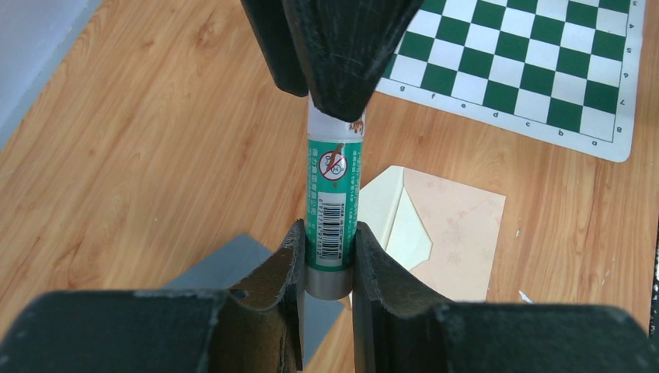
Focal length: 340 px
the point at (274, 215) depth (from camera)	13.9 inches
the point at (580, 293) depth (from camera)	13.0 inches
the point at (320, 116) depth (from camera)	4.2 inches
